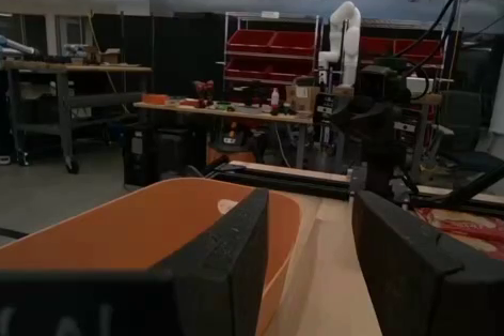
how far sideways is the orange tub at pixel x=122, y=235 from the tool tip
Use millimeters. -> 184 mm to the left
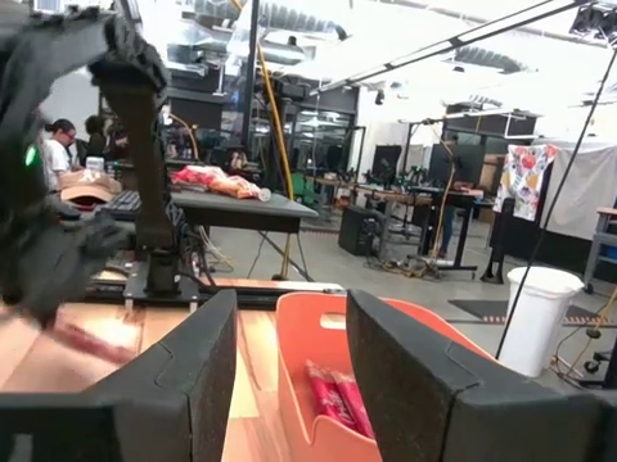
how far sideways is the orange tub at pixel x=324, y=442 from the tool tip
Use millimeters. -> 33 mm to the right
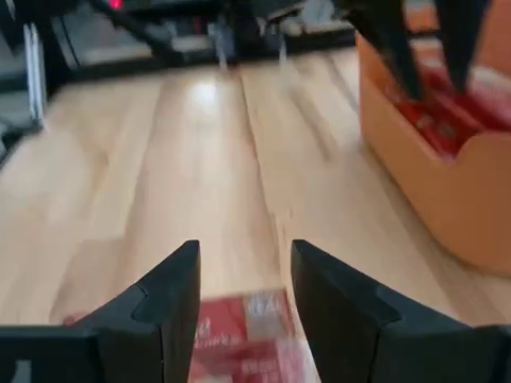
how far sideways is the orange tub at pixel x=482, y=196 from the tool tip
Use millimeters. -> 161 mm to the right
